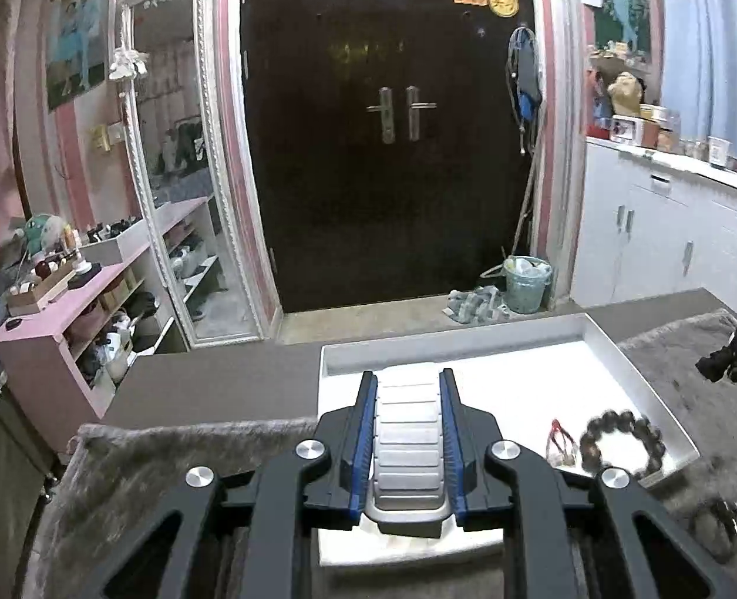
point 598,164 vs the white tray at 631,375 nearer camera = white tray at 631,375
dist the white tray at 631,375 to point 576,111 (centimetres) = 150
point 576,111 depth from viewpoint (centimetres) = 128
